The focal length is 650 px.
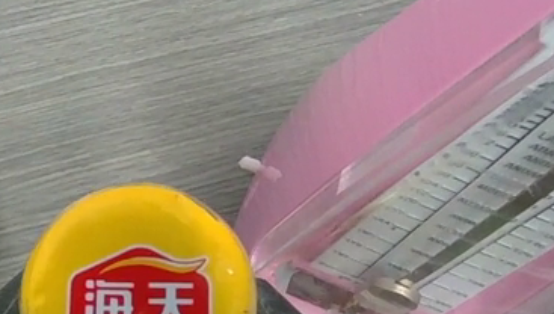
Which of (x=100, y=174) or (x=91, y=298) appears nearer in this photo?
(x=91, y=298)

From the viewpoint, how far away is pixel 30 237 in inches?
10.55

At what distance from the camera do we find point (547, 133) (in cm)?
12.3

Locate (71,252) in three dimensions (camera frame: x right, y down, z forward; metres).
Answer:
(-0.030, 0.014, 0.092)

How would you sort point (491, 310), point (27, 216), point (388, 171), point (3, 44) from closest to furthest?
point (388, 171) → point (491, 310) → point (27, 216) → point (3, 44)

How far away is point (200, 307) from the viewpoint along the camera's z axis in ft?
0.300

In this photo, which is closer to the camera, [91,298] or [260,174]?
[91,298]

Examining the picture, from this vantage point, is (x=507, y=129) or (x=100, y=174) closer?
(x=507, y=129)

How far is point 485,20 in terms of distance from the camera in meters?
0.130

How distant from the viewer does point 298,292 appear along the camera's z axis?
0.217m

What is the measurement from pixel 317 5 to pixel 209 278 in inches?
10.04

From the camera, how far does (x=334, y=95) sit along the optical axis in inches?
8.46

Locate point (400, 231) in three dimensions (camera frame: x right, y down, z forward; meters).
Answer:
(0.030, 0.019, 0.171)

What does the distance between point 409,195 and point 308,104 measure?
9.8 centimetres

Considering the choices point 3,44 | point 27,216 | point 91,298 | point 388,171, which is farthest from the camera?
point 3,44

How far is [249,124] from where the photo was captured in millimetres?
304

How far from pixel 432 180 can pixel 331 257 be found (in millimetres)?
59

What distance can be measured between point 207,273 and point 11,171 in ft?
0.696

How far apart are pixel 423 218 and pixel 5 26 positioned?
0.740ft

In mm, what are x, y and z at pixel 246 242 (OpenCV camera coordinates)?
(-12, 31, 237)

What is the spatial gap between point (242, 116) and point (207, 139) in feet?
0.064

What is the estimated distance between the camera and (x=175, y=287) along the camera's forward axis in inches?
3.62

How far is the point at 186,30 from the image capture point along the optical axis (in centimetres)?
31.4
